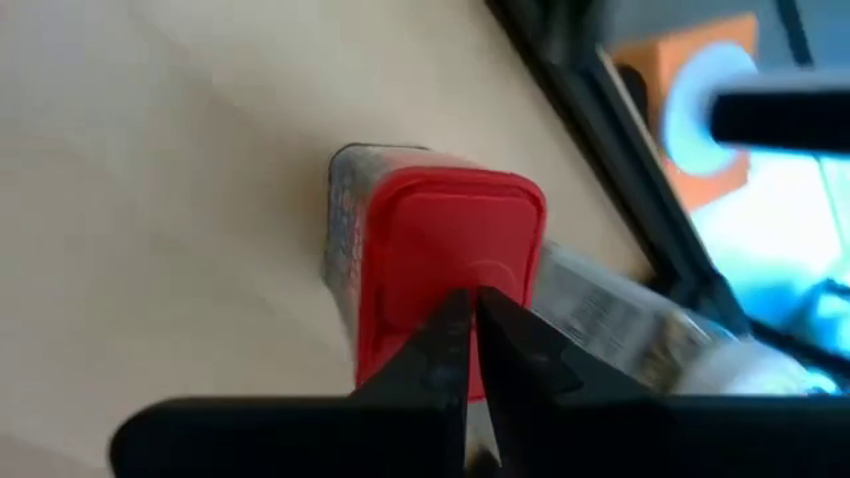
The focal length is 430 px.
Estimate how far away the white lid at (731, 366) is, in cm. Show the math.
Real span ≈ 3.5 cm
Edges: (692, 366), (803, 367)
Span in pixels = √((803 - 692)² + (367 - 366)²) = 111 px
Distance = focal length × real span / span in pixels = 430 × 3.5 / 111 = 13.6 cm
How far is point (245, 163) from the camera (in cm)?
15.9
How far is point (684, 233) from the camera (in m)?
0.225
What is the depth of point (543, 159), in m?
0.203
